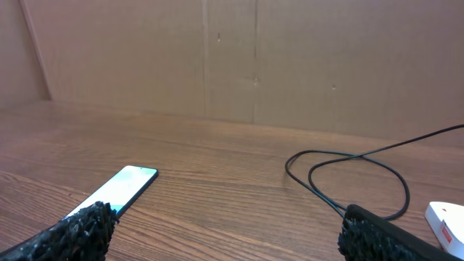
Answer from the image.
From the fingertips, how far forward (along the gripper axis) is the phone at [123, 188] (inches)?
Around 9.8 inches forward.

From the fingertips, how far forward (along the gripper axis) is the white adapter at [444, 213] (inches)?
Around 6.3 inches forward.

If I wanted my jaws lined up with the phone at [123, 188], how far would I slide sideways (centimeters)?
Close to 18.3 centimeters left.

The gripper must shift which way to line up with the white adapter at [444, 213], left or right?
From what I can see, right.

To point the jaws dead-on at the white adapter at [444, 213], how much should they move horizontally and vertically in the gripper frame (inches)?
Move the gripper 10.9 inches right and 6.0 inches down.

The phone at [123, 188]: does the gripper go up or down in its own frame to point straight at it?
In the gripper frame, the vertical direction toward the phone at [123, 188] is down.

